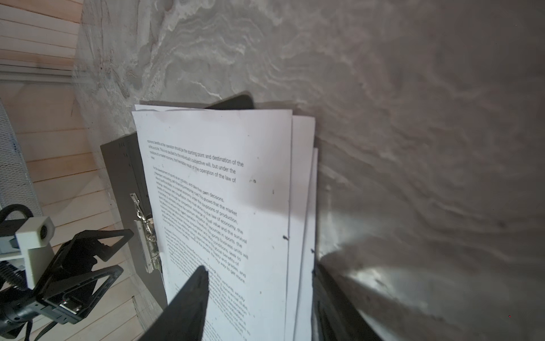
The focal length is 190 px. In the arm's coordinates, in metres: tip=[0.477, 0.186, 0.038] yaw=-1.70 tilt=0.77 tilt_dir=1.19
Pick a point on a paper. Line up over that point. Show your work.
Paper: pixel (216, 169)
Going straight down, the gripper lands at: (280, 254)
Error right in the picture: about -0.056 m
Error up in the picture: about 0.035 m
Picture right, in the arm's axes = (cos(yaw), sin(yaw)) = (cos(-1.70), sin(-1.70)) = (-0.129, -0.992)
Picture up, in the arm's axes = (-sin(yaw), cos(yaw)) = (0.992, -0.129)
Move = error right * picture right + error up * picture up = -0.056 * (-0.129, -0.992) + 0.035 * (0.992, -0.129) = (0.042, 0.051) m
Target = tip + move = (0.477, 0.186) + (0.042, 0.051) = (0.519, 0.237) m
Length of the move = sqrt(0.042^2 + 0.051^2) = 0.066 m
Already lined up (within 0.02 m)? 0.066 >= 0.02, so no
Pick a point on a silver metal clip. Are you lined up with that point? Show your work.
Silver metal clip: pixel (144, 224)
Going straight down, the gripper lands at: (280, 254)
Error right in the picture: about -0.206 m
Error up in the picture: about -0.063 m (measured in the arm's xy plane; from this camera angle, the point appears above the landing spot)
Picture right, in the arm's axes = (cos(yaw), sin(yaw)) = (cos(-1.70), sin(-1.70)) = (-0.129, -0.992)
Picture up, in the arm's axes = (-sin(yaw), cos(yaw)) = (0.992, -0.129)
Move = error right * picture right + error up * picture up = -0.206 * (-0.129, -0.992) + (-0.063) * (0.992, -0.129) = (-0.036, 0.212) m
Target = tip + move = (0.477, 0.186) + (-0.036, 0.212) = (0.441, 0.398) m
Length of the move = sqrt((-0.036)^2 + 0.212^2) = 0.215 m
Lined up (within 0.02 m)? 0.215 >= 0.02, so no
